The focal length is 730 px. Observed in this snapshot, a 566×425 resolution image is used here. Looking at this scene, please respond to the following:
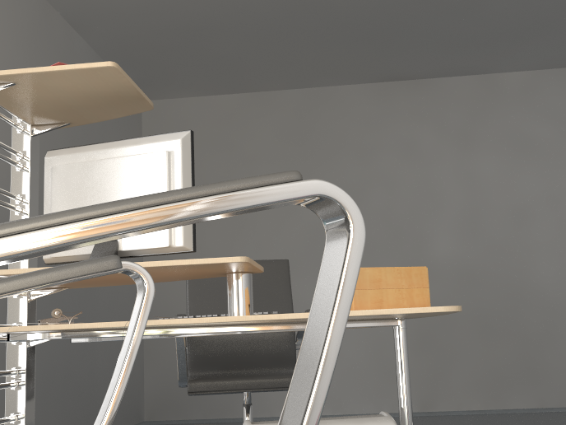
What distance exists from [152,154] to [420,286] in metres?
0.88

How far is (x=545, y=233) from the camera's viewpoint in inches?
250

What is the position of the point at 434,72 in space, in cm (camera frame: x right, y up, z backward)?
(137, 126, -657)

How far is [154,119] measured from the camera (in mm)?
6940

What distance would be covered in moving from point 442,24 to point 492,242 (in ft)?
6.53

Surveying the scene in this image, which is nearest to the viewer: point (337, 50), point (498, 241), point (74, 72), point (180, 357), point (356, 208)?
point (356, 208)

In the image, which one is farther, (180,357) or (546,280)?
(546,280)

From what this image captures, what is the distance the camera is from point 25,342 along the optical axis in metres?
2.48

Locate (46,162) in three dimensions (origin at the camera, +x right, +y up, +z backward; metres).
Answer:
(-0.76, 0.16, -2.34)

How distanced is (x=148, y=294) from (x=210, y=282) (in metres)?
2.32

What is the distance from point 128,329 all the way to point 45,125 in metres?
1.74

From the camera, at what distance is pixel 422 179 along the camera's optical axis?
655 centimetres

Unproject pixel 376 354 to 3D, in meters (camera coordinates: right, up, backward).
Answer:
(0.81, -1.23, -6.34)

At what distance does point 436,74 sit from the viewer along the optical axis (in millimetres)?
6608

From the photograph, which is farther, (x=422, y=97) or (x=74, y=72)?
(x=422, y=97)

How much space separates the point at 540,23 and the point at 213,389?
422 cm

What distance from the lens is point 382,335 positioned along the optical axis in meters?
6.36

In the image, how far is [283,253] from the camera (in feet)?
21.6

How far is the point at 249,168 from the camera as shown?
6754 millimetres

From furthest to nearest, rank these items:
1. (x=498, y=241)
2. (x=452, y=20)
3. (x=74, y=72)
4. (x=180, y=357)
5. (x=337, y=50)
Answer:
(x=498, y=241) → (x=337, y=50) → (x=452, y=20) → (x=180, y=357) → (x=74, y=72)

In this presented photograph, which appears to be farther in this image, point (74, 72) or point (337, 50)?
point (337, 50)

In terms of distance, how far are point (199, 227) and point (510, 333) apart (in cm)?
290

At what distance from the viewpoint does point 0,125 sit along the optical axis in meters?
4.17
